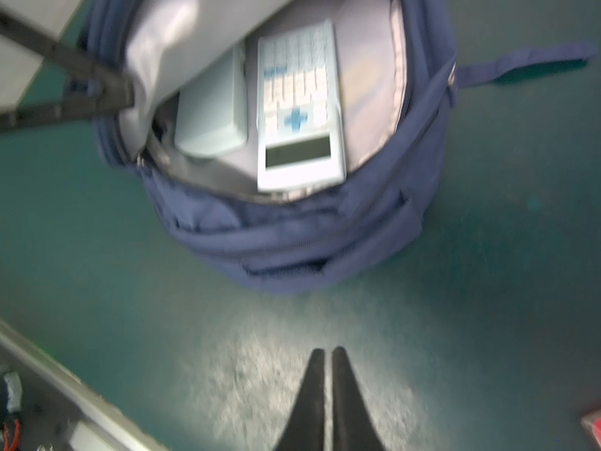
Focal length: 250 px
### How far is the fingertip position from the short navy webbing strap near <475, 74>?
I'd put it at 12.8 in.

